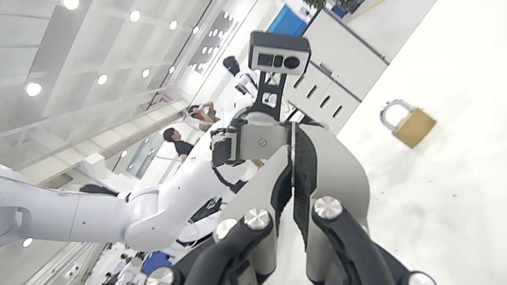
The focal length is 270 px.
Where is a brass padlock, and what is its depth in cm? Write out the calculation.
Pixel: (410, 124)
Edge pixels: (393, 135), (416, 106)
Apparent size = √((416 − 393)² + (135 − 106)²) = 37 px
True size ≈ 4.3 cm
Depth = focal length × true size / apparent size = 270 × 4.3 / 37 = 31.4 cm
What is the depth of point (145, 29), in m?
4.861
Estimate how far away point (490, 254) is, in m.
0.183
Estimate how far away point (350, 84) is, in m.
2.244
